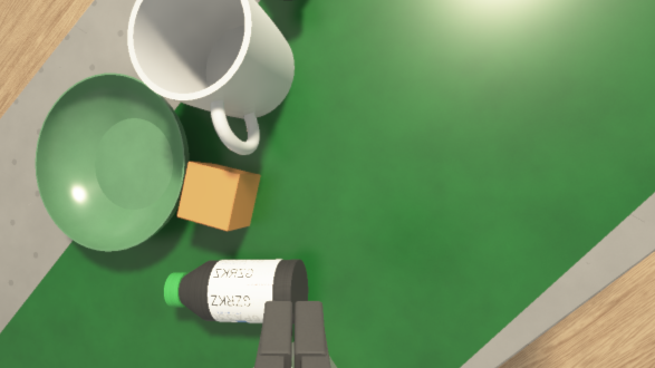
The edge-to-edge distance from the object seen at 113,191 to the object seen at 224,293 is 37 mm.
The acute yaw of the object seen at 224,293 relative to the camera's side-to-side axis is 3 degrees.
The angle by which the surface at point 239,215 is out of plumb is 0 degrees.
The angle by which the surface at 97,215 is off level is 35 degrees.
